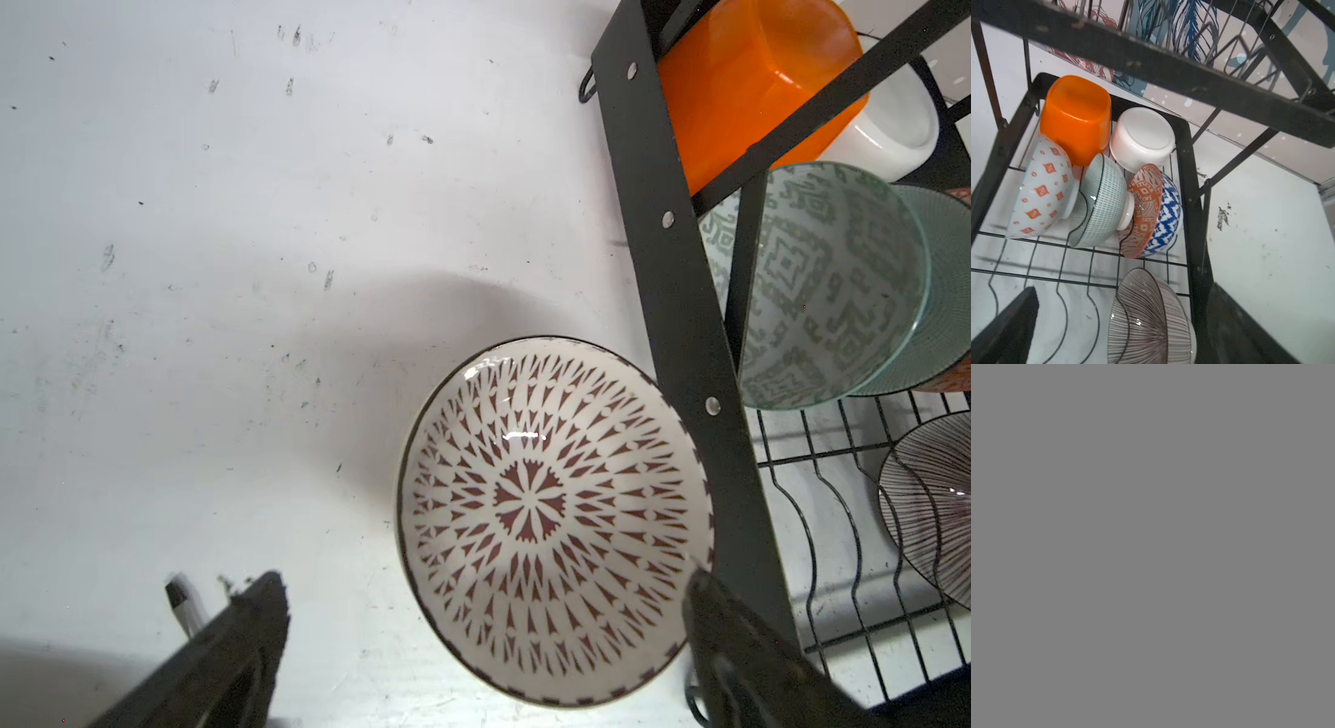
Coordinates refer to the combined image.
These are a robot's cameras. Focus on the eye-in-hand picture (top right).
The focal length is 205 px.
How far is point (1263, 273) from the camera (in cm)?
35.6
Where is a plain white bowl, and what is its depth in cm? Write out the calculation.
Position in the image: (1142, 139)
Edges: (1116, 124), (1166, 157)
Size in pixels = √((1166 − 1116)² + (157 − 124)²) = 60 px
Physical size ≈ 9.4 cm
Distance = focal length × physical size / size in pixels = 205 × 9.4 / 60 = 32.1 cm
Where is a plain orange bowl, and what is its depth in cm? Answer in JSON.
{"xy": [1076, 120], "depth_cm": 26.7}
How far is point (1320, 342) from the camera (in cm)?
32.4
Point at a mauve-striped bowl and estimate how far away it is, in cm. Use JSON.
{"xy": [1148, 322], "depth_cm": 24.1}
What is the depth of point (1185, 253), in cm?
33.0
